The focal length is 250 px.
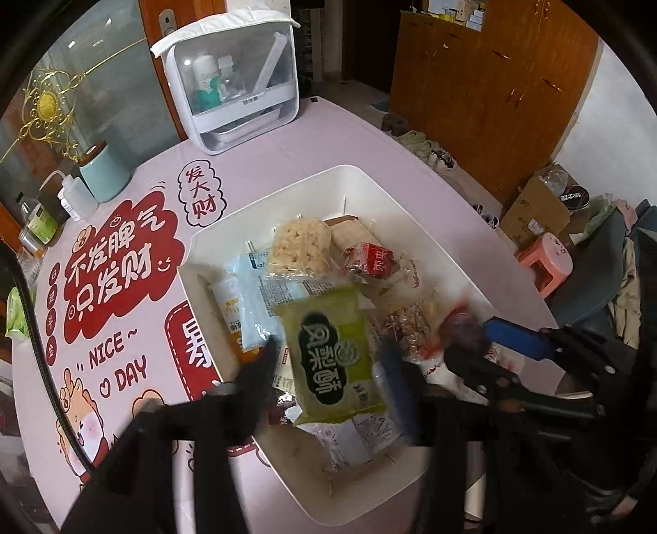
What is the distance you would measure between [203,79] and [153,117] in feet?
0.80

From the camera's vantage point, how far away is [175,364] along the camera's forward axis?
267mm

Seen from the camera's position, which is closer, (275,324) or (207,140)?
(275,324)

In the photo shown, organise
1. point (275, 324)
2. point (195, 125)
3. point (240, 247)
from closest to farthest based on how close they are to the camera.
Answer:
point (275, 324) < point (240, 247) < point (195, 125)

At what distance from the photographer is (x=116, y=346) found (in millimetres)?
272

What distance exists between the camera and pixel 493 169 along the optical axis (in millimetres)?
1311

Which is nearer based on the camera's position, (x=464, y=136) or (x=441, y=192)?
(x=441, y=192)

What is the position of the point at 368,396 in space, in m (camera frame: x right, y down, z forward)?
(0.020, 0.056, 0.109)

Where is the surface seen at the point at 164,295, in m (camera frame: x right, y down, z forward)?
(-0.236, 0.025, 0.312)

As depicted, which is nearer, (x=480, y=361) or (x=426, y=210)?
(x=480, y=361)

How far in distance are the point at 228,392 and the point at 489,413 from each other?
0.09 meters

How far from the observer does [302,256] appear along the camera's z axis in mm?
254

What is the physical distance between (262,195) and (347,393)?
367mm

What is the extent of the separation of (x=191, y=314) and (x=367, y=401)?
0.28 metres

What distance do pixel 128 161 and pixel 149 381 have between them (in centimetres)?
60.7

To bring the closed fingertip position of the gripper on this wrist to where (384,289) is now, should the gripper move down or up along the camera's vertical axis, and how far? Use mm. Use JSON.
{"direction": "up", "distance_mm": 23}

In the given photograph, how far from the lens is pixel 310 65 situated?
2.15m

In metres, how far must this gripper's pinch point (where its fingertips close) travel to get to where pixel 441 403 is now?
0.07

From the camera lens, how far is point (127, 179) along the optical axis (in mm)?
439

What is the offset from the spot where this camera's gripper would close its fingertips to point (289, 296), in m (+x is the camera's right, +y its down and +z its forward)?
(-0.036, -0.017, 0.115)

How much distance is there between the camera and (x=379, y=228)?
0.32m

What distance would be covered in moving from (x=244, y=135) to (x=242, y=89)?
11.0 centimetres

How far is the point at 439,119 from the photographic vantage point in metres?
1.46

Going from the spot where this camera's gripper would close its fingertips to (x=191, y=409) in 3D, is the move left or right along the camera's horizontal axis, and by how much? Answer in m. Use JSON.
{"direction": "left", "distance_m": 0.047}

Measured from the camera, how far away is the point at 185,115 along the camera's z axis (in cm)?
35.9

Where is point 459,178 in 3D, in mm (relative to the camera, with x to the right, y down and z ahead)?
(926, -700, 1488)

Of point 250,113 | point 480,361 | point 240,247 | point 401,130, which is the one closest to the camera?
point 480,361
